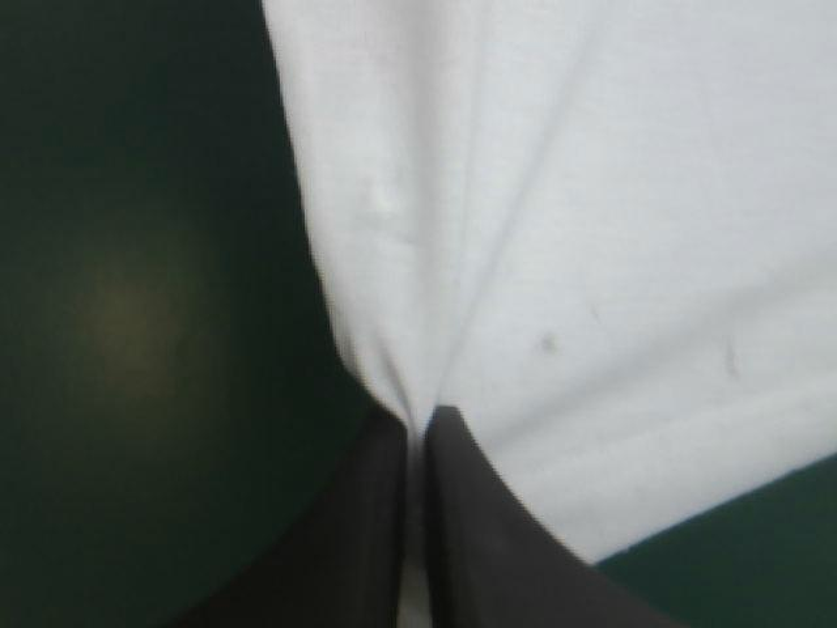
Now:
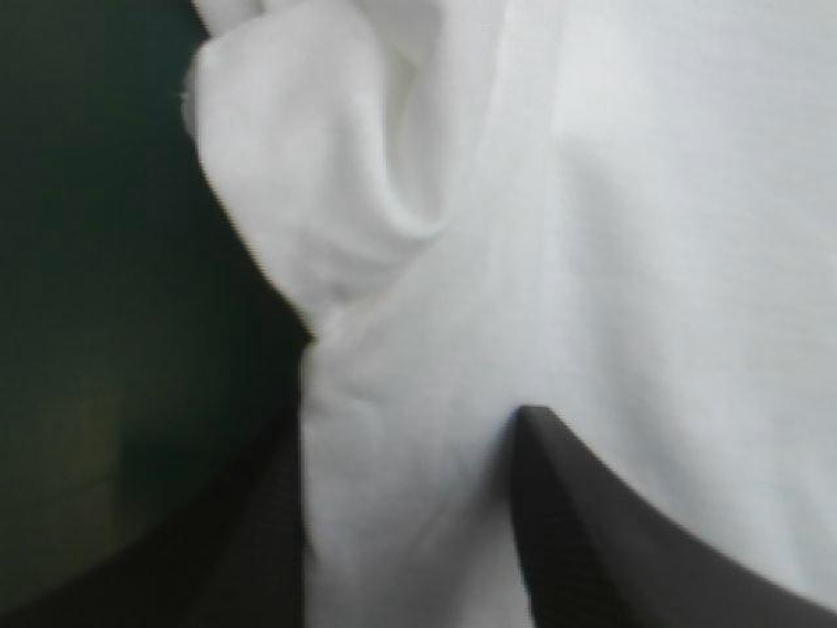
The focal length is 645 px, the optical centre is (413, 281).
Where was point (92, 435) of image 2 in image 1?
out of view
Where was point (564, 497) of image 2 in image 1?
on the gripper
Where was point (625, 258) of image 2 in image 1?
out of view
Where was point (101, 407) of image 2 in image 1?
out of view
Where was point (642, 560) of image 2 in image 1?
on the gripper
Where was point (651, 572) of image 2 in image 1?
on the gripper
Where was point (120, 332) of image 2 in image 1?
out of view
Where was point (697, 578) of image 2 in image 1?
on the gripper
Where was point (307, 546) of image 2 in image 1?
on the gripper
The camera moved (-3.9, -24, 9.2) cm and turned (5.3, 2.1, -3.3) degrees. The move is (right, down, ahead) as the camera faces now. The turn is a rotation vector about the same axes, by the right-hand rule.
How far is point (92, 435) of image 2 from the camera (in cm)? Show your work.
Match in image 1: out of view, so can't triangulate
Depth by eye ≈ 12.8 cm
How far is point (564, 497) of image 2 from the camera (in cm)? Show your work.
Match in image 1: it moves with the camera, so can't triangulate
Depth by eye ≈ 8.7 cm
